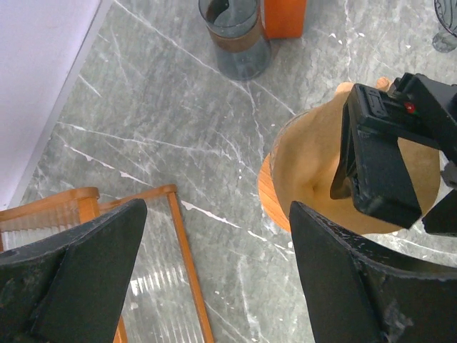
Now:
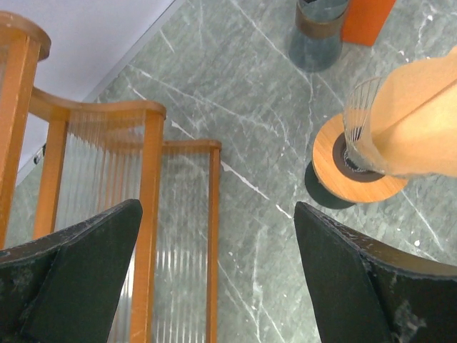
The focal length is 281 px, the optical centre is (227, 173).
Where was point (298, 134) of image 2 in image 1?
[251, 151]
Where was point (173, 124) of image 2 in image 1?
[122, 175]
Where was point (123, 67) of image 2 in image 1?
[54, 126]
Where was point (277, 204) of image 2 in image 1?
[249, 230]
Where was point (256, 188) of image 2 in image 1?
[224, 219]
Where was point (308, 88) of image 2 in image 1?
[248, 100]
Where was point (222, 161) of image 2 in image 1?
[182, 201]
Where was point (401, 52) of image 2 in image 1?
[332, 35]
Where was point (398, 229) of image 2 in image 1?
hidden
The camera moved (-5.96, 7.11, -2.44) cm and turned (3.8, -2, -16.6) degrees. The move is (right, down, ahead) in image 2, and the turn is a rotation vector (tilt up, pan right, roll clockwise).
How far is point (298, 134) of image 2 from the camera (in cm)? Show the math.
Match in image 1: (251, 151)
Lens distortion: small
Corrected for the turn = (251, 151) rotated by (-3.8, 2, 16.6) degrees = (263, 179)
Parallax in y = 179 - 134 = 45 px
Pixels from centre = 179 - 173 = 6 px
Depth = (focal length × move down - pixels from centre × move ahead) / parallax = (281 × 7.11 - 6 × (-2.44)) / 45 = (1997.91 - (-14.64)) / 45 = 2012.55 / 45 = 44.7 cm
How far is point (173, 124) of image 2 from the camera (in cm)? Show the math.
Match in image 1: (122, 175)
Lens distortion: small
Corrected for the turn = (122, 175) rotated by (-3.8, 2, 16.6) degrees = (134, 165)
Parallax in y = 165 - 124 = 41 px
Pixels from centre = 165 - 173 = -8 px
Depth = (focal length × move down - pixels from centre × move ahead) / parallax = (281 × 7.11 - (-8) × (-2.44)) / 41 = (1997.91 - 19.52) / 41 = 1978.39 / 41 = 48.3 cm
